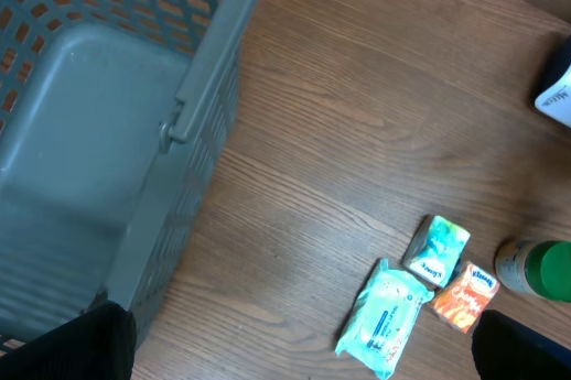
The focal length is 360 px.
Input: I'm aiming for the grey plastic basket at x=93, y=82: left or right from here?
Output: left
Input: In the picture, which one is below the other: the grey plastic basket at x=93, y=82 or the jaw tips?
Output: the jaw tips
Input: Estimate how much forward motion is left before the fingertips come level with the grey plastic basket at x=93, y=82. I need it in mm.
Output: 371
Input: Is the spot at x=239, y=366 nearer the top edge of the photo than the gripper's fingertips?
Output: no
